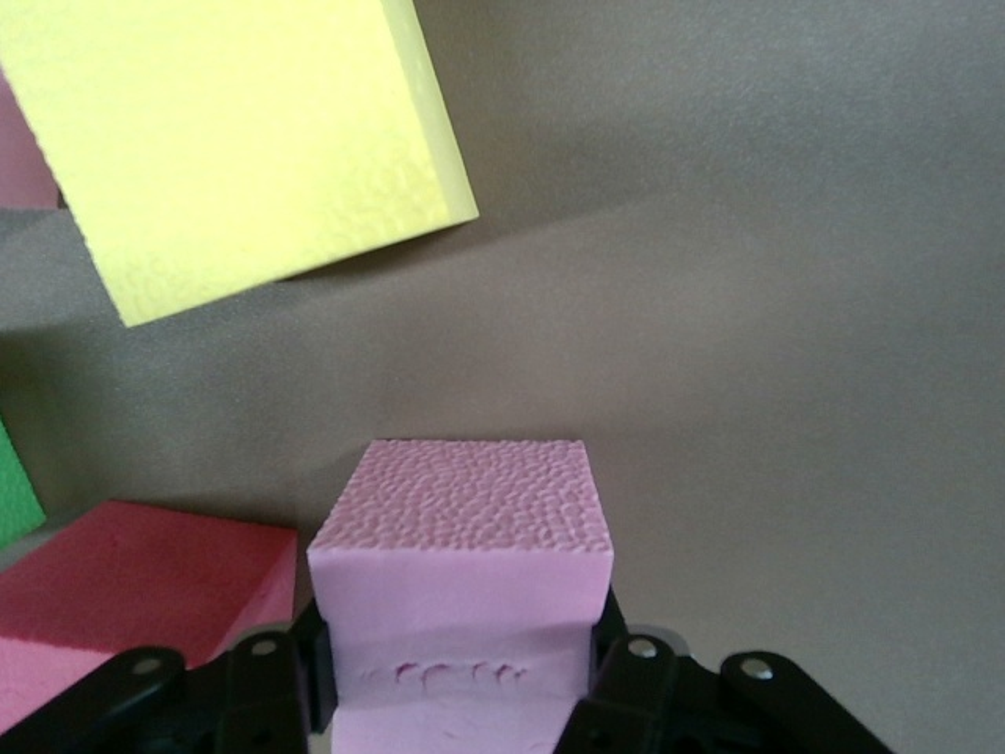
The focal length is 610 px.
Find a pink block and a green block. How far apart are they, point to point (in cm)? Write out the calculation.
Pink block: at (462, 556), depth ≈ 12.1 cm
Green block: at (22, 514), depth ≈ 17.8 cm
Difference in the image plane ≈ 13.4 cm
Depth difference = 17.8 - 12.1 = 5.7 cm
Straight-line distance = √(difference in the image plane² + depth difference²) = √(13.4² + 5.7²) = 14.6 cm
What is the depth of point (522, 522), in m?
0.13
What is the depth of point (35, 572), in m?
0.15
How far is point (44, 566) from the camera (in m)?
0.15
